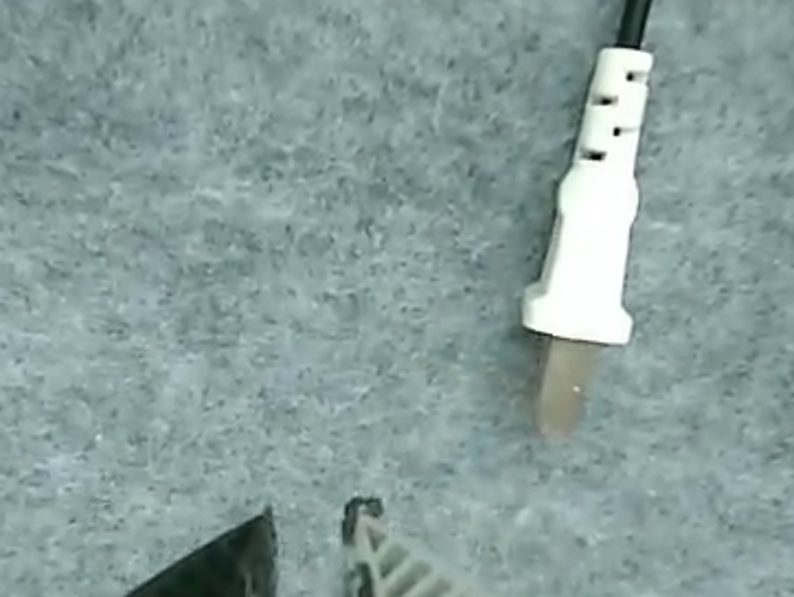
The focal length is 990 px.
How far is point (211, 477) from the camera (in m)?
0.169
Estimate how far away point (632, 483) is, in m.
0.166
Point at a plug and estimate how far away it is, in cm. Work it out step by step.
Pixel: (573, 308)
Edge pixels: (569, 430), (596, 60)
Span in pixels = √((596 - 569)² + (430 - 60)²) = 371 px
Physical span ≈ 5.0 cm
Depth = focal length × physical span / span in pixels = 990 × 5.0 / 371 = 13.3 cm
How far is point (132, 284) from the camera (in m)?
0.156
